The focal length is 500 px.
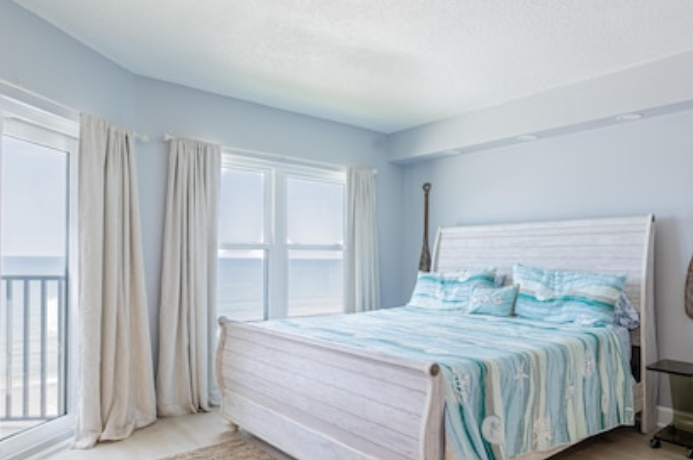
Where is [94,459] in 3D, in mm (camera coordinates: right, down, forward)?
(-1508, 1401, 3147)

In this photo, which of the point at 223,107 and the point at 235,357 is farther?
the point at 223,107

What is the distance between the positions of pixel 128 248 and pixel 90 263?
31 cm

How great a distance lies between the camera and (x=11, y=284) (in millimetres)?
3360

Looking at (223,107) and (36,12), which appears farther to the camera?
(223,107)

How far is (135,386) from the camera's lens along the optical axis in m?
3.76

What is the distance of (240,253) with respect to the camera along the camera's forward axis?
4.68 m

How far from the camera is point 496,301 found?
12.1 ft

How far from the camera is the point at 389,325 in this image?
3.46 meters

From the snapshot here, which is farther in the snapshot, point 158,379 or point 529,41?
point 158,379

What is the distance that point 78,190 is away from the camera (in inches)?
138

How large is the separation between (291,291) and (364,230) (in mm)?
1013

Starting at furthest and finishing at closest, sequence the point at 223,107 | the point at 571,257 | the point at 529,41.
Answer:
1. the point at 223,107
2. the point at 571,257
3. the point at 529,41

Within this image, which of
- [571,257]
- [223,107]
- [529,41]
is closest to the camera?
[529,41]

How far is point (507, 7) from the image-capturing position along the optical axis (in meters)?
2.70

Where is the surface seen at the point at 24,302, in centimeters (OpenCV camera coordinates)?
(-204, 48, 346)

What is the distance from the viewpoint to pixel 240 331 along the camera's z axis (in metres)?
3.50

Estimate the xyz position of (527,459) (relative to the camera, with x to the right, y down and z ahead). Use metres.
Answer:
(0.92, 1.17, 2.36)

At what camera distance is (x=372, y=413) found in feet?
7.49

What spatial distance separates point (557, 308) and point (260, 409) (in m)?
2.14

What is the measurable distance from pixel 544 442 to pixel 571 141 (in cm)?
260

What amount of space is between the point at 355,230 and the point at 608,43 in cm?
295

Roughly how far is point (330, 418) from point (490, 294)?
178 centimetres
